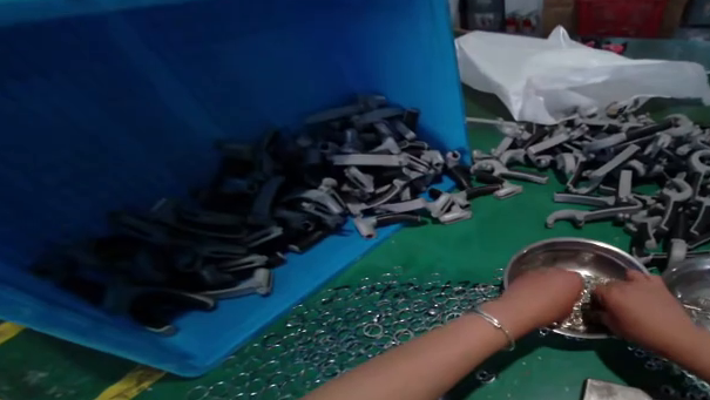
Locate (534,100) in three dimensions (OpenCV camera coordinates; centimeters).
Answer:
(37.6, -29.6, 78.9)

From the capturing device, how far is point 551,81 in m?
0.735

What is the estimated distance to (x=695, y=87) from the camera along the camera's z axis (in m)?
0.723

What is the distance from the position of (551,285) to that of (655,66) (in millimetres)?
877

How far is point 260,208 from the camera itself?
60.7 cm

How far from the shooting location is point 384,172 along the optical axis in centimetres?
67.2

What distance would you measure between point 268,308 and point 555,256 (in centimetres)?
39.0

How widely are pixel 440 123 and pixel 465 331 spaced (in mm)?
546

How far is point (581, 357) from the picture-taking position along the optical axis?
1.057 feet

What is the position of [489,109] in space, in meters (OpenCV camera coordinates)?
(0.418, -0.389, 1.200)

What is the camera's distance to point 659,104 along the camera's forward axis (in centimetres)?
88.4

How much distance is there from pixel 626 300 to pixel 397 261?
0.349m

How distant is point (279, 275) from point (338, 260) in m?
0.082

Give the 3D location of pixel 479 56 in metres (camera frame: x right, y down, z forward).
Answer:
(0.310, -0.476, 0.982)

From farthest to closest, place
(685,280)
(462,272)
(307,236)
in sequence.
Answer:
(307,236)
(462,272)
(685,280)

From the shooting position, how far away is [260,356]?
0.474 m

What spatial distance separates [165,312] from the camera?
1.802 feet

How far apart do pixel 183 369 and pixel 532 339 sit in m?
0.382

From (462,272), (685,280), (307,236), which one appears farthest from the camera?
(307,236)

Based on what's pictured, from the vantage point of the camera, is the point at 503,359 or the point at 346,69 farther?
the point at 346,69

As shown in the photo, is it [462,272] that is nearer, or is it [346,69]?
[462,272]

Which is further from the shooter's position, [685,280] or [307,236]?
[307,236]

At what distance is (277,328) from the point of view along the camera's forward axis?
509 millimetres
